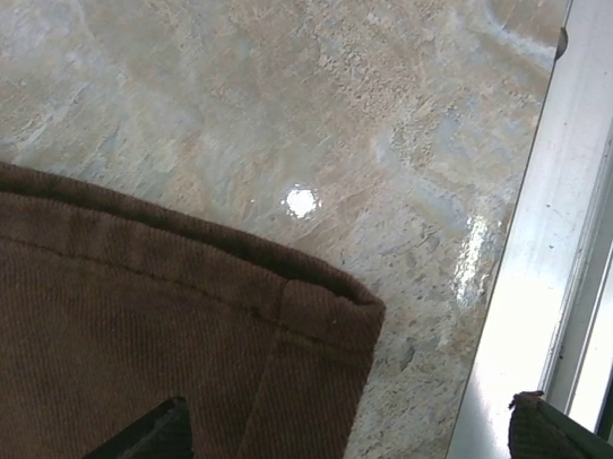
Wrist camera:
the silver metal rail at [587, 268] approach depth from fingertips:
4 cm
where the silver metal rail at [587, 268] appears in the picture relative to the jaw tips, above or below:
above
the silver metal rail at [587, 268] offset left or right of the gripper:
7 cm right
